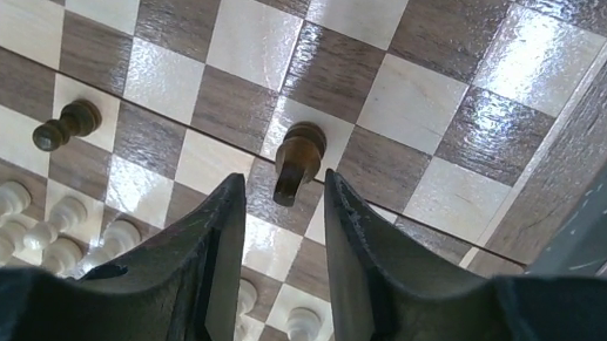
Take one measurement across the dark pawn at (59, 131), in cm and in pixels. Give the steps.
Real span ≈ 2.8 cm
Edge pixels: (37, 147), (95, 108)
Span in pixels = sqrt((95 - 37)^2 + (147 - 108)^2) = 70 px
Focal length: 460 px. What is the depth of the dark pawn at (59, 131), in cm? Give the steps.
Distance = focal length * real span / span in pixels = 460 * 2.8 / 70 = 18.4 cm
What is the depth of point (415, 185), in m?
0.175
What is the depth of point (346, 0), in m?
0.155
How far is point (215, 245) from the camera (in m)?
0.088
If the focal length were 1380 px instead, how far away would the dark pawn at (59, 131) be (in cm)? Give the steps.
Distance = focal length * real span / span in pixels = 1380 * 2.8 / 70 = 55.2 cm
